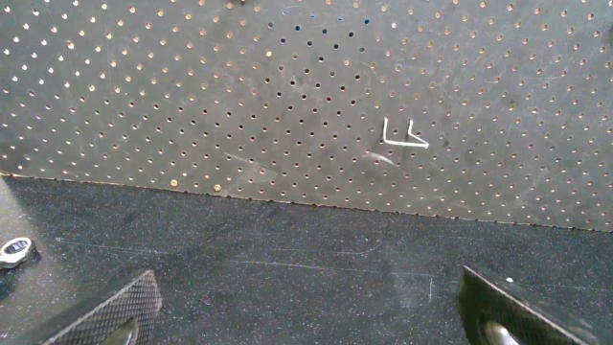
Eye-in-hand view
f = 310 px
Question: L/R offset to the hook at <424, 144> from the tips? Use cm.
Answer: Right: 11.3 cm

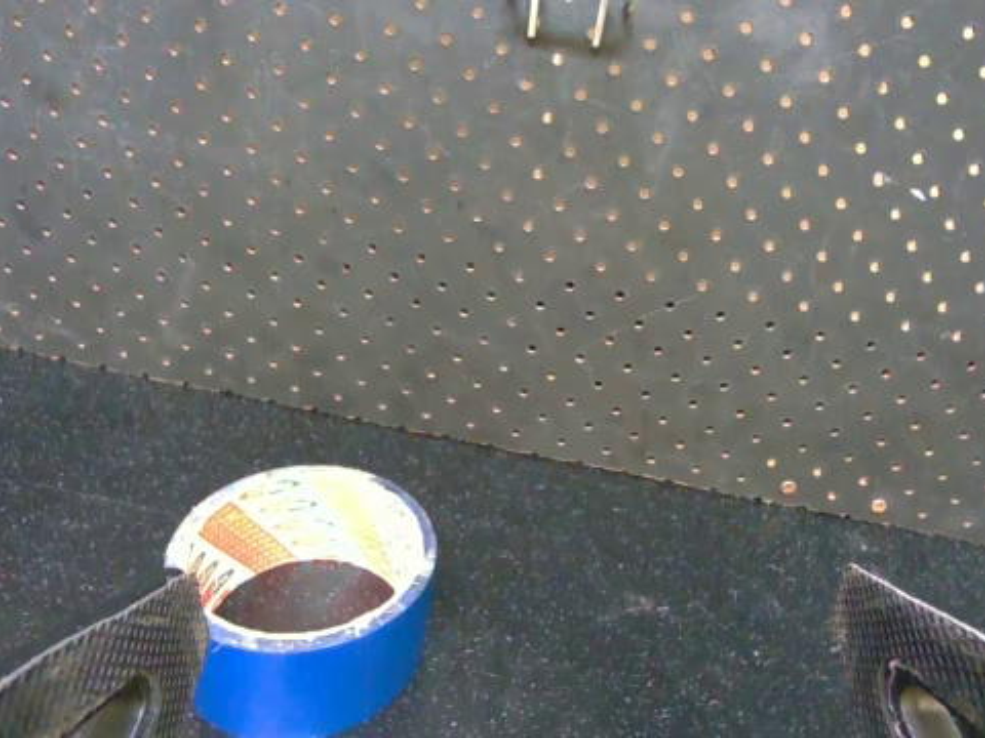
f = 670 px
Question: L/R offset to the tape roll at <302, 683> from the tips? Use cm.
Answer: Left: 7.1 cm

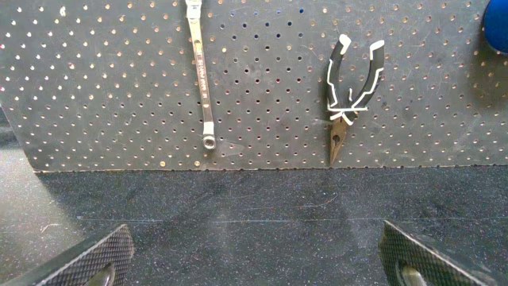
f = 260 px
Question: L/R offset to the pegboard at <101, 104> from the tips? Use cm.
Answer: Left: 21.4 cm

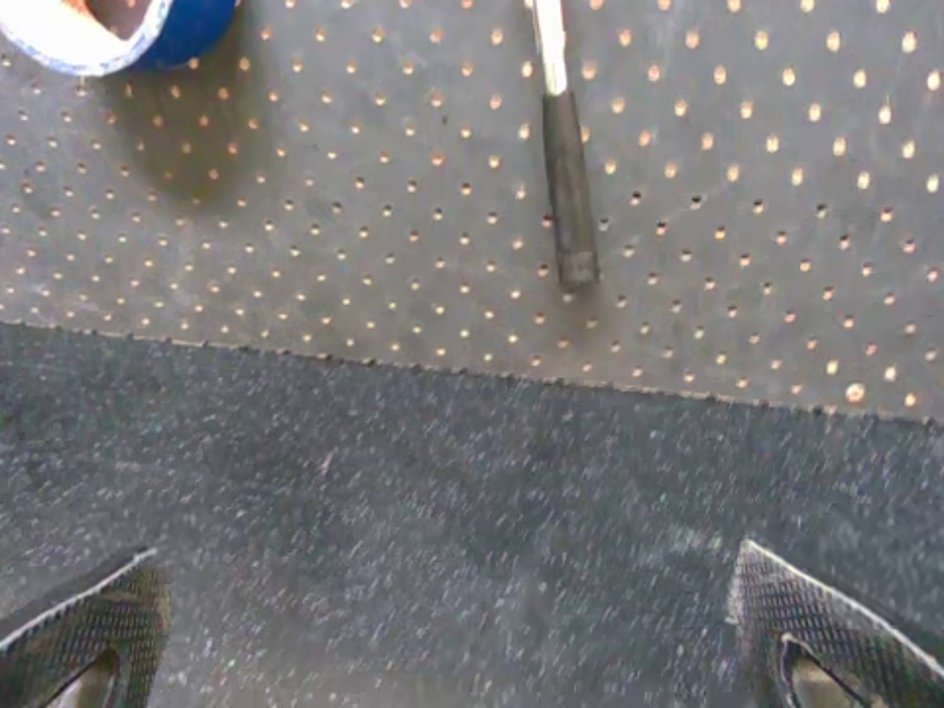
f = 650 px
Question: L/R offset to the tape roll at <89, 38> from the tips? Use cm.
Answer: Left: 15.9 cm

